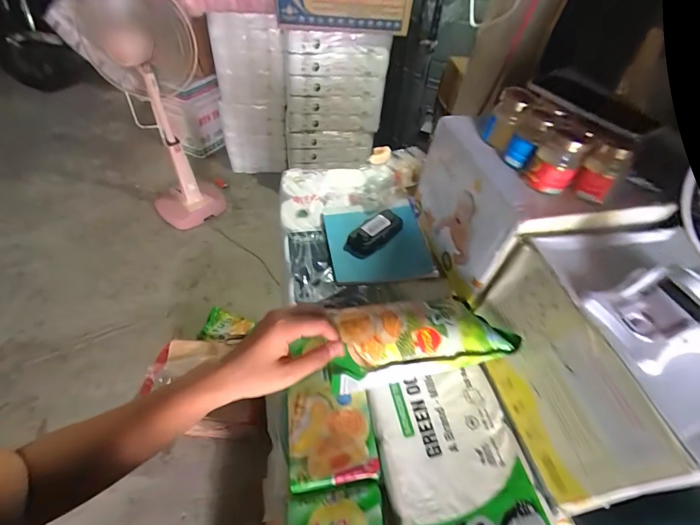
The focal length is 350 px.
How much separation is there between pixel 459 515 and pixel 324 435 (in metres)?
0.177

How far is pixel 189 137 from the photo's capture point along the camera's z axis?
7.088ft

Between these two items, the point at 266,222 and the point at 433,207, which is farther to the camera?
the point at 266,222

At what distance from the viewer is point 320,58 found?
151.1cm

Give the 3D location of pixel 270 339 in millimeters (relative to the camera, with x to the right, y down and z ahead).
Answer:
(-72, 70, 317)

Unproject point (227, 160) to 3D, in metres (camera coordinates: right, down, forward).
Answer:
(-0.766, -0.640, 2.199)

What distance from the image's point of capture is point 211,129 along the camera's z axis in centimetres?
216.3

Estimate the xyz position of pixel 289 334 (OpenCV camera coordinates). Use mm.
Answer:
(-56, 66, 325)

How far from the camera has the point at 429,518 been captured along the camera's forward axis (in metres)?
0.395

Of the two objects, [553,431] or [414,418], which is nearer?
[553,431]

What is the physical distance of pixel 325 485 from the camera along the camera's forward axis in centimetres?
42.0

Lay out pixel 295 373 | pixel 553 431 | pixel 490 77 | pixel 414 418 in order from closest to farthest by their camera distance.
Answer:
pixel 295 373 < pixel 553 431 < pixel 414 418 < pixel 490 77

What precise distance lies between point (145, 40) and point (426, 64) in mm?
1299

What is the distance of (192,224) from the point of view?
186.1 centimetres

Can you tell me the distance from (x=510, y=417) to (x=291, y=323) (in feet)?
1.092

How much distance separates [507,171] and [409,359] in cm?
29.2

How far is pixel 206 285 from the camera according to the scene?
1.673 meters

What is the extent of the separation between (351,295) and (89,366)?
4.622 ft

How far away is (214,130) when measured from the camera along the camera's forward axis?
2.154 meters

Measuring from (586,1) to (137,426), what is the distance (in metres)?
0.893

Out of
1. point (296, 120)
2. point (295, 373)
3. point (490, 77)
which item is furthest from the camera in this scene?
point (296, 120)

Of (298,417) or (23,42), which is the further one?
(23,42)

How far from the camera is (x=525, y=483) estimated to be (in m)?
0.416
